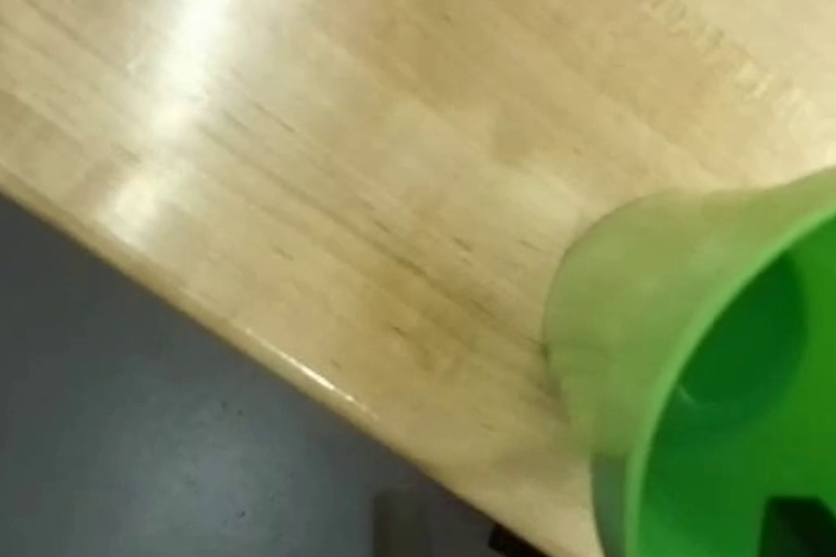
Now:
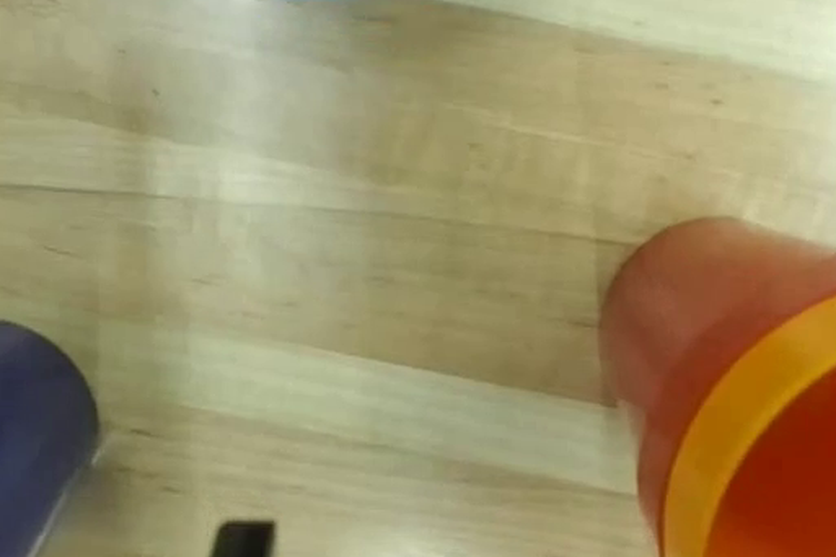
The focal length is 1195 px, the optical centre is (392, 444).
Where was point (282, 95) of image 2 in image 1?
out of view
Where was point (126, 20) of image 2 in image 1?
out of view
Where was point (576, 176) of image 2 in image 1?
out of view
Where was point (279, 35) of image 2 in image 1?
out of view
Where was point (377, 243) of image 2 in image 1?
out of view
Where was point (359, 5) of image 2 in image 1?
out of view
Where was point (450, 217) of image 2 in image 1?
out of view
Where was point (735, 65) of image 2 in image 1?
out of view
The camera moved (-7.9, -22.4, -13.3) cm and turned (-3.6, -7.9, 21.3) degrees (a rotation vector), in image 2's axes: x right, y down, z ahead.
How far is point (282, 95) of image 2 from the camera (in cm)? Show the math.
In image 1: out of view, so can't triangulate
Estimated depth ≈ 34.2 cm
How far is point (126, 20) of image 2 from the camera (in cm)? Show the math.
In image 1: out of view, so can't triangulate
Estimated depth ≈ 33.6 cm
